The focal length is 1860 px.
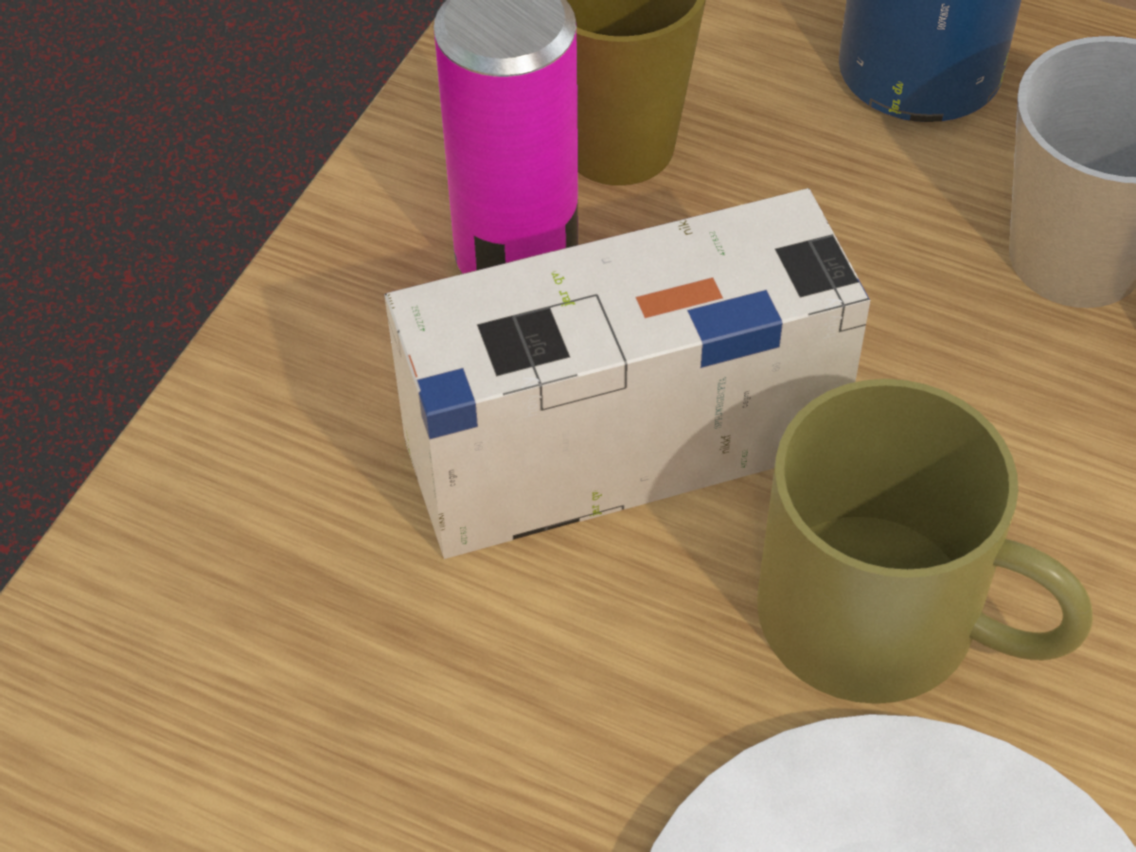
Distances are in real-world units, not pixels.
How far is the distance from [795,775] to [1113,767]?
0.115 meters

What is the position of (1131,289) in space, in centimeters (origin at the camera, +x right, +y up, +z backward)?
(23.6, 5.7, -77.9)

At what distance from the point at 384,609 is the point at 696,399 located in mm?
141

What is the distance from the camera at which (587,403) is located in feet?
2.160

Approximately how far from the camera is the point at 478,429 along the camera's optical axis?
0.650 meters

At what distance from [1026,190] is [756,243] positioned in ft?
0.441

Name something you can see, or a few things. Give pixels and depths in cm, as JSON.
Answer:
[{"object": "can", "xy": [508, 127], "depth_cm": 70.1}, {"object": "mug", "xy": [896, 511], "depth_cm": 70.6}]

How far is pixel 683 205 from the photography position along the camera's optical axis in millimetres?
816

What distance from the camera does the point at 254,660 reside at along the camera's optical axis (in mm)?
685

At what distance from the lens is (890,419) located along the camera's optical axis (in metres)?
0.663

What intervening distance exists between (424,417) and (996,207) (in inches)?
12.05

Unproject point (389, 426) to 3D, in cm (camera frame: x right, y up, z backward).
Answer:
(-7.2, 0.0, -74.7)

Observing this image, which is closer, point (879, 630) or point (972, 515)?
point (879, 630)

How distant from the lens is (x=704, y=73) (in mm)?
865

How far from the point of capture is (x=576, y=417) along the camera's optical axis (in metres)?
0.663

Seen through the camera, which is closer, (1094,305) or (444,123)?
(444,123)

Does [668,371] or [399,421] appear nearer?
[668,371]

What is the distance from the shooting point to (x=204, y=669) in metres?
0.683
